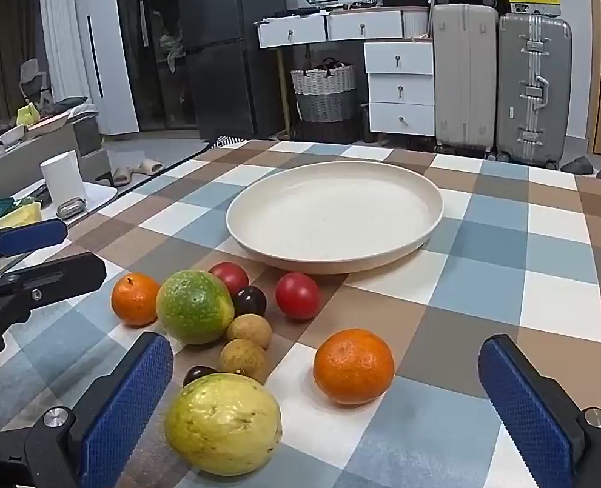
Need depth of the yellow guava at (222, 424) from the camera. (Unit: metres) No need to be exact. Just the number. 0.13
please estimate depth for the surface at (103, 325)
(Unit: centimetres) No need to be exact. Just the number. 26
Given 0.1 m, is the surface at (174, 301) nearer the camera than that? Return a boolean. False
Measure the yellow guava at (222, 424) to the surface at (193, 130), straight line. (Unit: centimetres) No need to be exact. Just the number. 279
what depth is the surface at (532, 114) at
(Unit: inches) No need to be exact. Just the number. 53
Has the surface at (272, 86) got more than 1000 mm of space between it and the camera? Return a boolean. True
